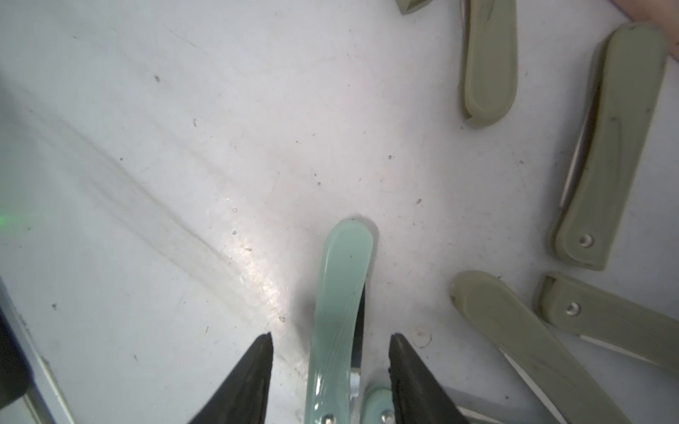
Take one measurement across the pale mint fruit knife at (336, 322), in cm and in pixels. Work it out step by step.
Real size ~ 1.9 cm
Endpoints: (314, 319), (355, 325)
Apparent size = sqrt((355 - 314)**2 + (325 - 319)**2) = 41 px
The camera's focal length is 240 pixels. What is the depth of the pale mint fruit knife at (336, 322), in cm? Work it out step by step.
Distance from the camera = focal length * real size / apparent size = 240 * 1.9 / 41 = 11.1 cm
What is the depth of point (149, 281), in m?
0.120
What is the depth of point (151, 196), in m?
0.119
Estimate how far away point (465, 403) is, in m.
0.113
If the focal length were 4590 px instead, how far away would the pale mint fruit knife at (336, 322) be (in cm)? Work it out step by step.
Distance from the camera = focal length * real size / apparent size = 4590 * 1.9 / 41 = 212.7 cm
